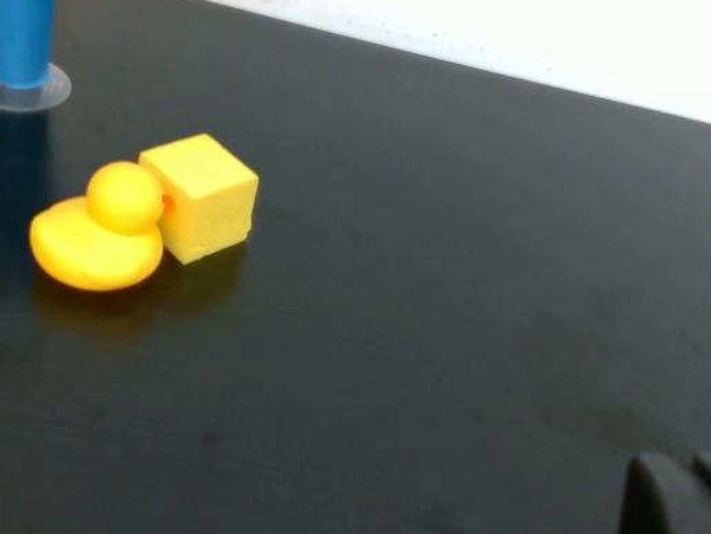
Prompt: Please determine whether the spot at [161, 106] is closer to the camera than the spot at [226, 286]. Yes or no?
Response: no

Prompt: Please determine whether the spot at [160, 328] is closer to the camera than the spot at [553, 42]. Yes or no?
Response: yes

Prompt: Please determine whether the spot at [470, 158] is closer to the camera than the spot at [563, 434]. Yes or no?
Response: no

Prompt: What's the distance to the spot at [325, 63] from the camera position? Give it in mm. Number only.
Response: 540

